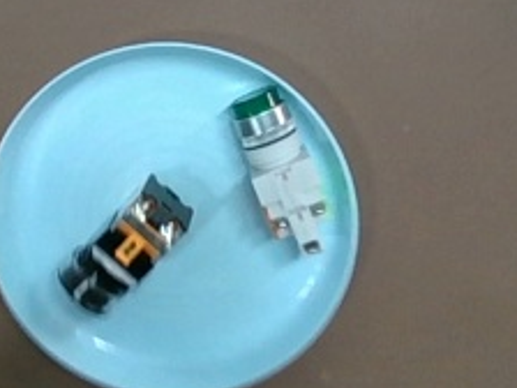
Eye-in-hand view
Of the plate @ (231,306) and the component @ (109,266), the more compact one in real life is the component.
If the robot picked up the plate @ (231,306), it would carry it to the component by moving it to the left in the frame.
